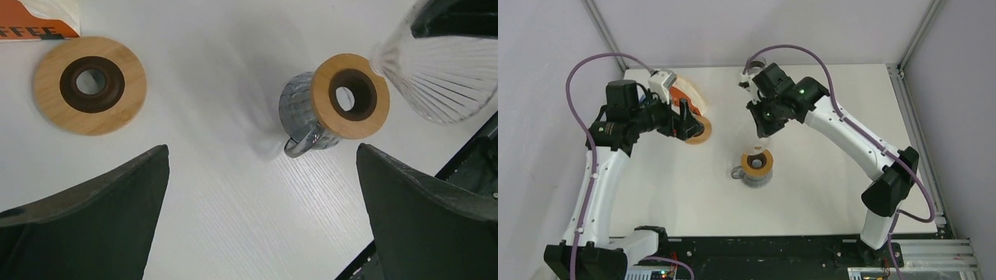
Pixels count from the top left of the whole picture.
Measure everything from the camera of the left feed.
Are my finger tips less than 500mm off from the filter pack at (x=33, y=7)? Reply YES or NO.
Answer:
YES
